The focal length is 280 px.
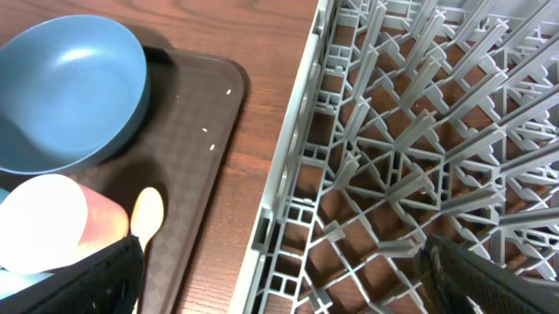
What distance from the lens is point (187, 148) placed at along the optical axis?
1.074ft

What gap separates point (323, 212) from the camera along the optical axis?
0.293 meters

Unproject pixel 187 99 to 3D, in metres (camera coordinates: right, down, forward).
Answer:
(-0.110, -0.069, 0.350)

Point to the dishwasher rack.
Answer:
[394, 131]

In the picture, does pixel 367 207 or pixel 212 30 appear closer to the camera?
pixel 367 207

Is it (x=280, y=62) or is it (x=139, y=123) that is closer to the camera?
(x=139, y=123)

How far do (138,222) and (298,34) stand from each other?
0.989 ft

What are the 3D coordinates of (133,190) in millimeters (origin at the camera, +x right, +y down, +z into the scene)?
(-160, 39, 315)

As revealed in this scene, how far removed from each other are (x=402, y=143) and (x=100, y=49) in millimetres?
383

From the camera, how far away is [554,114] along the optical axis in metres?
0.299

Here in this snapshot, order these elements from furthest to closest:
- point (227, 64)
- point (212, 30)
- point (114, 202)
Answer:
point (212, 30), point (227, 64), point (114, 202)

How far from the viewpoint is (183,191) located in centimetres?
31.1

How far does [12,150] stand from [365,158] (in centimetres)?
39.3

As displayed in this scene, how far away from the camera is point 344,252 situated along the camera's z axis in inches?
11.07

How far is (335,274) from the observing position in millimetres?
274

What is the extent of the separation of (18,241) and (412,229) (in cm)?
33.0

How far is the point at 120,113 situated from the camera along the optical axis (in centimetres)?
34.6

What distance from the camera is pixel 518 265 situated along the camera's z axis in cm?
25.9
